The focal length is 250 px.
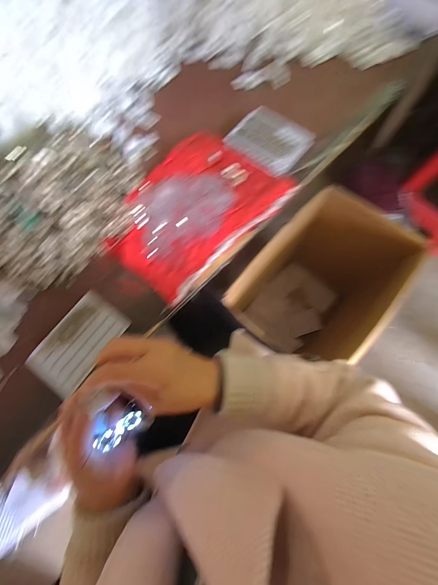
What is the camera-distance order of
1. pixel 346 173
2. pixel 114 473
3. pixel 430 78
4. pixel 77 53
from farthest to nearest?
1. pixel 346 173
2. pixel 430 78
3. pixel 77 53
4. pixel 114 473

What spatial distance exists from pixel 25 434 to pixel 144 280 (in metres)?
0.297

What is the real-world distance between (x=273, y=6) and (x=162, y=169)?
0.475 m

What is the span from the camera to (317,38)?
0.543 metres

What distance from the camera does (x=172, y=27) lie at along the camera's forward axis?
1.857 feet

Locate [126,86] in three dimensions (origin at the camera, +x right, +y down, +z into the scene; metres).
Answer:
(-0.200, -0.442, 0.526)

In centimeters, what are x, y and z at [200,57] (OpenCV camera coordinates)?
(-4.3, -54.1, 56.5)

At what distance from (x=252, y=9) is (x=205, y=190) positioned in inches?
18.33

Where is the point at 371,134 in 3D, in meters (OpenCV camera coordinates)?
(0.737, -0.762, 1.185)

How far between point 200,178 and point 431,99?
109.3 centimetres

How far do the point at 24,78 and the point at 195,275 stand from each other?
19.30 inches

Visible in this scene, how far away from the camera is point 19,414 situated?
0.376 metres

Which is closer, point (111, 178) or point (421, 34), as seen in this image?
point (111, 178)

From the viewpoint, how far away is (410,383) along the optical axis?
100.4 cm

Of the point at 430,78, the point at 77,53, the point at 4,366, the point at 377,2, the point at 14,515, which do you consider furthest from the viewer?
the point at 430,78

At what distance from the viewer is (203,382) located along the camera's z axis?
0.252 m

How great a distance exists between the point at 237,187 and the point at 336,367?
0.340 metres

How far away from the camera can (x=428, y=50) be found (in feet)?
2.890

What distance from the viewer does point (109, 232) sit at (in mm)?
417

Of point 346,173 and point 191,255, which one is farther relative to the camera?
point 346,173

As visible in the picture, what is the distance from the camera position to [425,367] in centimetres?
100.7

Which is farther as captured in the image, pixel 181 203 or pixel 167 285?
pixel 181 203

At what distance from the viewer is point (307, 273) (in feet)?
3.489
